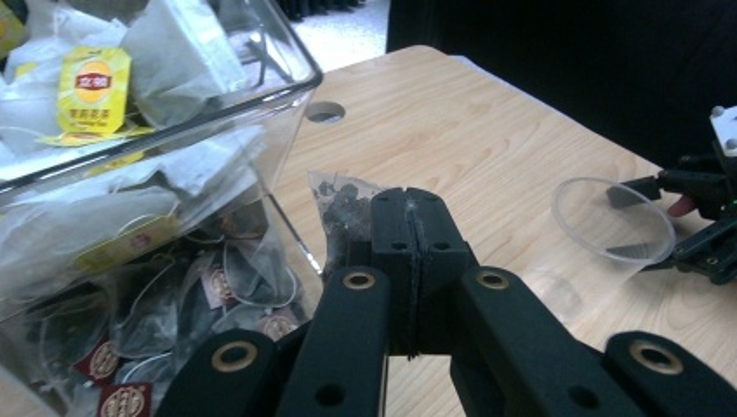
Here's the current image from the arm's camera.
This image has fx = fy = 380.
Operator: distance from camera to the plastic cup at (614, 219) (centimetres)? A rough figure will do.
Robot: 25 cm
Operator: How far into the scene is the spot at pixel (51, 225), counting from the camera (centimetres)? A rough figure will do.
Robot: 10 cm
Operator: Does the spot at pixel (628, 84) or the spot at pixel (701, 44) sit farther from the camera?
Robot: the spot at pixel (628, 84)
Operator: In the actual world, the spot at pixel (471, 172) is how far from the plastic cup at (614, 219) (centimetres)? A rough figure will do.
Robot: 16 cm
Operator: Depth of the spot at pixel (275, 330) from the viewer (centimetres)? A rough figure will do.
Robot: 19 cm
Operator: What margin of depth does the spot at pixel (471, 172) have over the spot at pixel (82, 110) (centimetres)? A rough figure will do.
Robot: 26 cm
